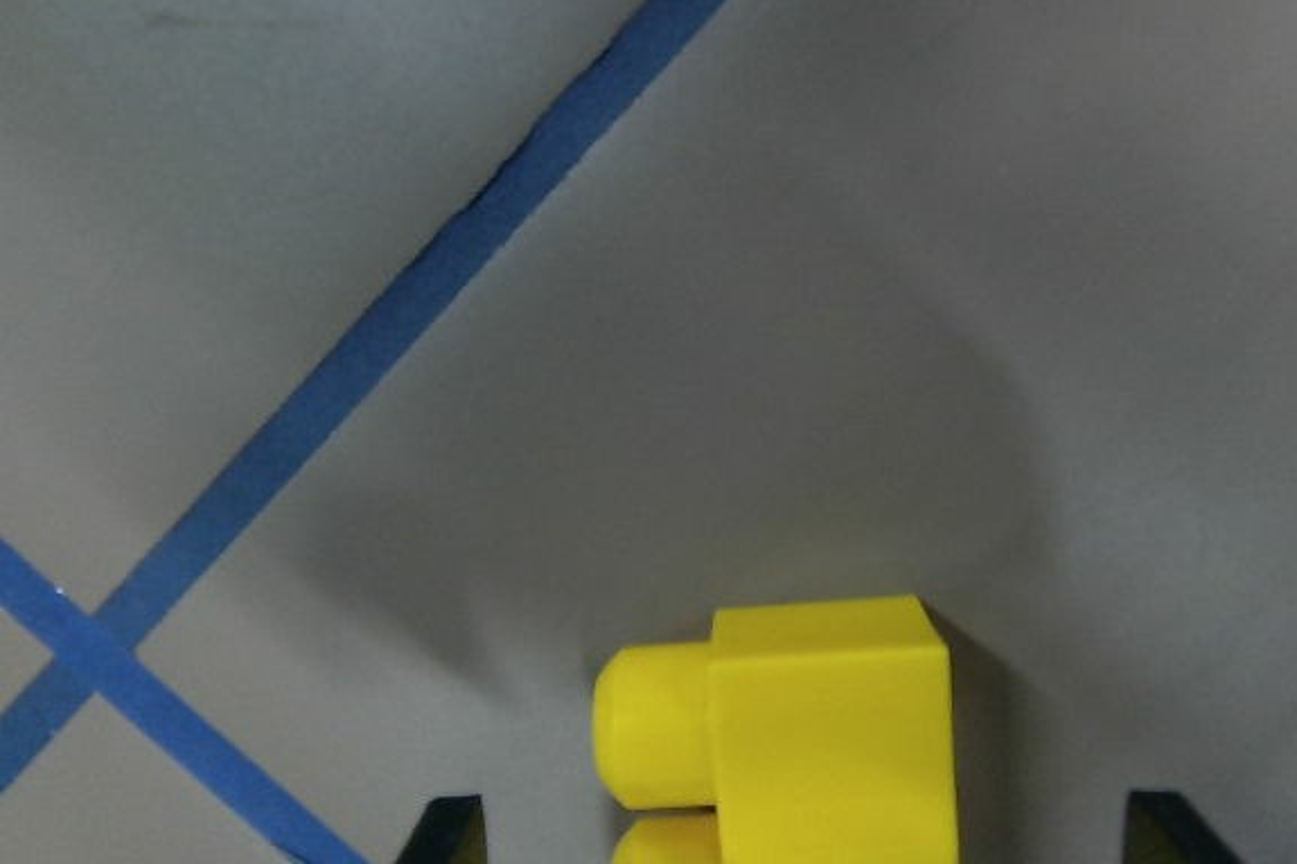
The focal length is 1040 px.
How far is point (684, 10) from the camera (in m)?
0.164
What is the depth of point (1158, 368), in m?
0.172
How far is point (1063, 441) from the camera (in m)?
0.174
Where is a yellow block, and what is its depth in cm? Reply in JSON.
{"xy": [804, 723], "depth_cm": 15.0}
